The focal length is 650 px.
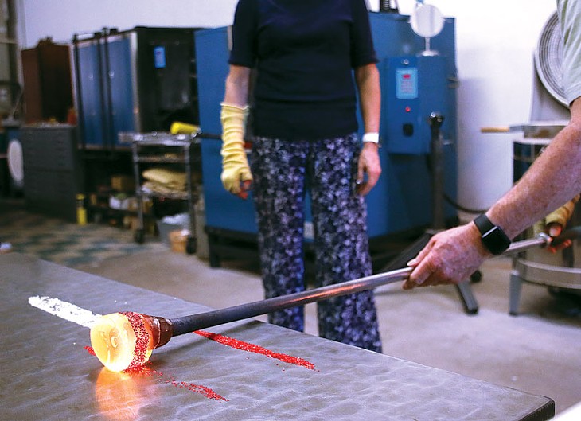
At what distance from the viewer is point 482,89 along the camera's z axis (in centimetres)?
382

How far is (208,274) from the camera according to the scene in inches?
150

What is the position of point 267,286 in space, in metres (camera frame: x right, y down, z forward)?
(-0.07, 0.22, 1.91)

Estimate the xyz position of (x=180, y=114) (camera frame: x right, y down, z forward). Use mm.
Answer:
(-860, -752, 5074)

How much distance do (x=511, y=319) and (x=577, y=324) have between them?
259 mm

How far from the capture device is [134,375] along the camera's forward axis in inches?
32.0

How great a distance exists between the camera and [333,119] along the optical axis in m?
1.86

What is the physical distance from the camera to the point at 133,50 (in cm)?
504

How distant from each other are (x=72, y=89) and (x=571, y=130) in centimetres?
679

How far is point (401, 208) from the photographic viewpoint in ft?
11.6

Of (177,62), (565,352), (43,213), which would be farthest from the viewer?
(43,213)

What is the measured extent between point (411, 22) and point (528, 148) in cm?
97

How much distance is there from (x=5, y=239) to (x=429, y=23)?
3.81 metres

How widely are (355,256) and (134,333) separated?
1.12 meters

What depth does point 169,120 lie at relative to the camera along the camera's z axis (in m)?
5.12

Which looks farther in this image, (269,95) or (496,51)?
(496,51)

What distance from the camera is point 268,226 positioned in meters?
1.89

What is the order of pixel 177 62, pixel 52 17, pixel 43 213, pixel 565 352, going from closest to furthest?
pixel 565 352 → pixel 177 62 → pixel 43 213 → pixel 52 17

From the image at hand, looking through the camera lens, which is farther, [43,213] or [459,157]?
[43,213]

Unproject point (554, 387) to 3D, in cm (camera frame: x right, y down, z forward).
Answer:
(86, 57, 211)

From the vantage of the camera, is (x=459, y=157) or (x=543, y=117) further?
(x=459, y=157)

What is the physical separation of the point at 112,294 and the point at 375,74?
112 cm

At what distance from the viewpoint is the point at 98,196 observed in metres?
5.80
